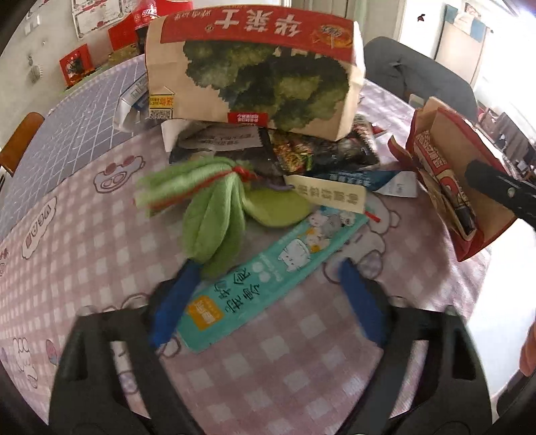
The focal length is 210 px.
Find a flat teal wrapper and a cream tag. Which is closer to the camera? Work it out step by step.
Flat teal wrapper: pixel (268, 278), depth ≈ 11.6 cm
Cream tag: pixel (325, 194), depth ≈ 13.9 cm
Compare the depths: 11.6 < 13.9
Closer: flat teal wrapper
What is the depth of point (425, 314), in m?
0.063
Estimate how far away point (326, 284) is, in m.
0.113
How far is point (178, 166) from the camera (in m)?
0.127
